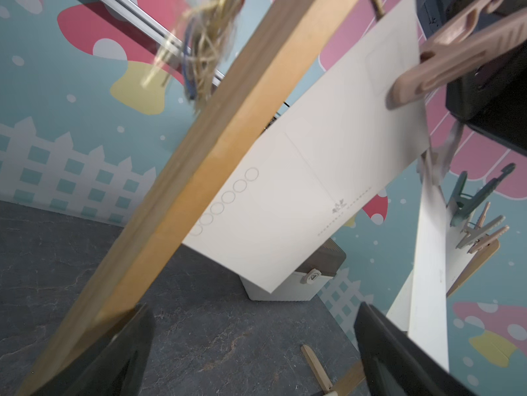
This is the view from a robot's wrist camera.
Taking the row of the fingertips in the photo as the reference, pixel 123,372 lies below it.
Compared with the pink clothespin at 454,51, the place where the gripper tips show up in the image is lower.
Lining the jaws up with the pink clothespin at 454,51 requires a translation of 3.9 inches right and 3.8 inches up.
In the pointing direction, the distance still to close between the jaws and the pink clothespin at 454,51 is 2.4 inches.
